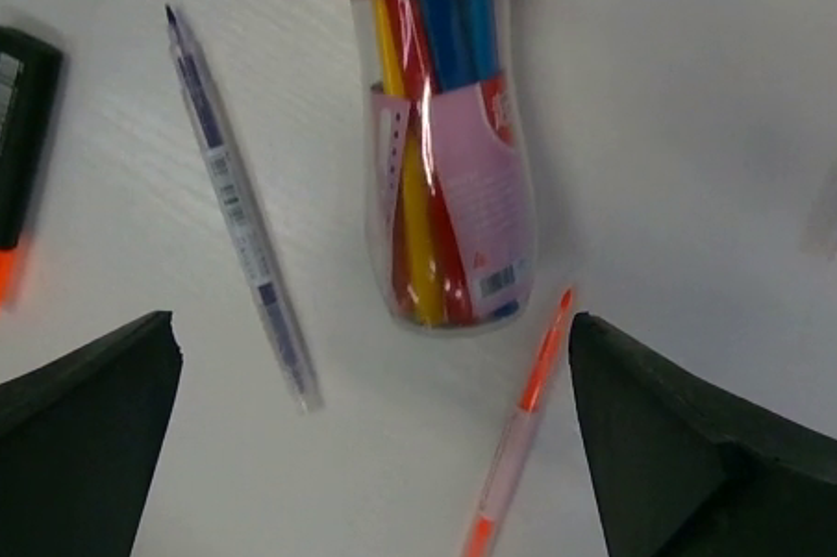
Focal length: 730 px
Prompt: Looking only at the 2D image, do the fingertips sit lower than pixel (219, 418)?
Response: no

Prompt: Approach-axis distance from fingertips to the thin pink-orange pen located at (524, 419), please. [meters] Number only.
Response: 0.034

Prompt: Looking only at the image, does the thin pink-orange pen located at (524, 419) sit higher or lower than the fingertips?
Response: lower

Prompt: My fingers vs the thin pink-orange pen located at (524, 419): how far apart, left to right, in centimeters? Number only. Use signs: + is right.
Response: +4.9

